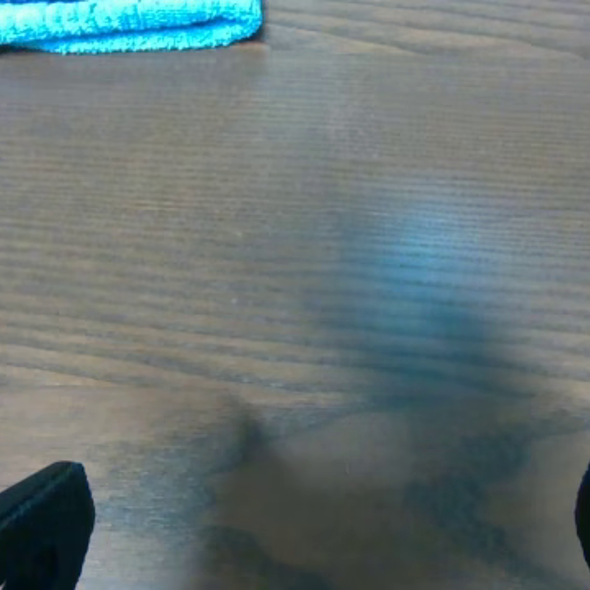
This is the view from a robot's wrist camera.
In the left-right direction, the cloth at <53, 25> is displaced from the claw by 5 inches to the left.
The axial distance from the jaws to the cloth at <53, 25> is 8 inches.
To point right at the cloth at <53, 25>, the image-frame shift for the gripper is up.
